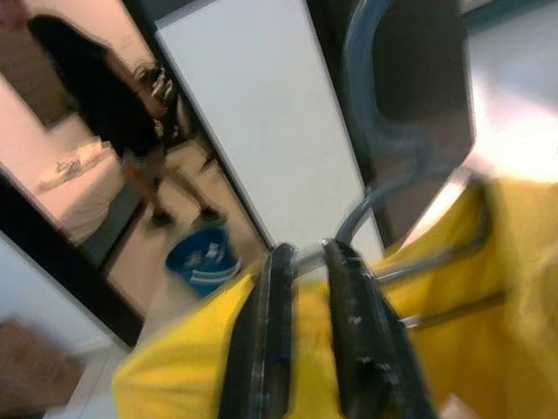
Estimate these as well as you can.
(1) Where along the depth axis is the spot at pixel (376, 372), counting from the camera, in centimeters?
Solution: The spot at pixel (376, 372) sits about 6.5 centimeters away.
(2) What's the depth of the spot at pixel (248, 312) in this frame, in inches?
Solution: I'd estimate 3.2 inches.
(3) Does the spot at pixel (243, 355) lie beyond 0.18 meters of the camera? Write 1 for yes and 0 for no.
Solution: 0
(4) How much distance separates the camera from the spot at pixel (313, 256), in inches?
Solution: Around 4.1 inches.
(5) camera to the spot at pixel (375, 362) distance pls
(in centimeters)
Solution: I'd estimate 6.6 centimeters.
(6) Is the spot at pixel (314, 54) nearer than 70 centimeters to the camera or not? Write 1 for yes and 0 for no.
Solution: 0
